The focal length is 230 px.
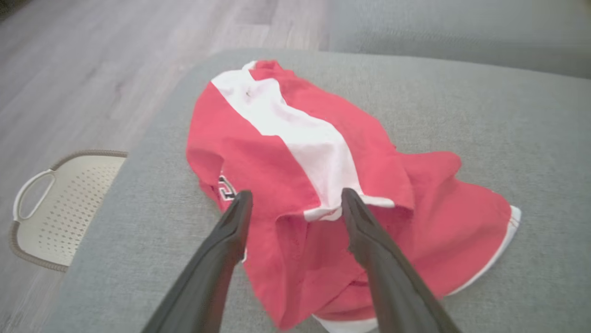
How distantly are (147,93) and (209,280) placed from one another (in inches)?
39.27

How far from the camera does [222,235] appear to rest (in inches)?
3.13

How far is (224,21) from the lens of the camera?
1086 mm

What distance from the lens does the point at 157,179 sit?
0.213 m

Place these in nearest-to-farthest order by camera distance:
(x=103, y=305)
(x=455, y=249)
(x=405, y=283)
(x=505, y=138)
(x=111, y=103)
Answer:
1. (x=405, y=283)
2. (x=455, y=249)
3. (x=103, y=305)
4. (x=505, y=138)
5. (x=111, y=103)

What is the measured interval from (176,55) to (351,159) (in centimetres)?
110.3

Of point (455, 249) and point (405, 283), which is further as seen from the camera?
point (455, 249)

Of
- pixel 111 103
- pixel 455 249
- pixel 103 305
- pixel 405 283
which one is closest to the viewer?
pixel 405 283

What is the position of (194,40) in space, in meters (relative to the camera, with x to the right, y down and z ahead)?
(-0.464, -0.624, 1.008)

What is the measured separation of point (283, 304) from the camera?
0.110 m

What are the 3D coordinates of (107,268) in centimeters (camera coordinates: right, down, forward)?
(-15.0, 7.3, 17.3)

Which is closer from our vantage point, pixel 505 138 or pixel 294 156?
pixel 294 156

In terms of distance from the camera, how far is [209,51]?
0.950 meters

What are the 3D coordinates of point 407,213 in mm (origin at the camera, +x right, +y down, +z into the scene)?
(66, 22, 133)

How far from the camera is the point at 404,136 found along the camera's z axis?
21.1 centimetres

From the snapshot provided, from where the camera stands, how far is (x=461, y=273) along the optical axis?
0.135 m

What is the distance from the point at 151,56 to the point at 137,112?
0.349 metres

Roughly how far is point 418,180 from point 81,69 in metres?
1.371

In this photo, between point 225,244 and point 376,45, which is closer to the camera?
point 225,244

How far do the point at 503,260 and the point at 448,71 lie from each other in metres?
0.229

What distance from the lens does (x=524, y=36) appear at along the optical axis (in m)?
0.370

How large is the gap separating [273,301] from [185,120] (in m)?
0.221

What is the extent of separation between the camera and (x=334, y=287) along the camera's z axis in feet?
0.410
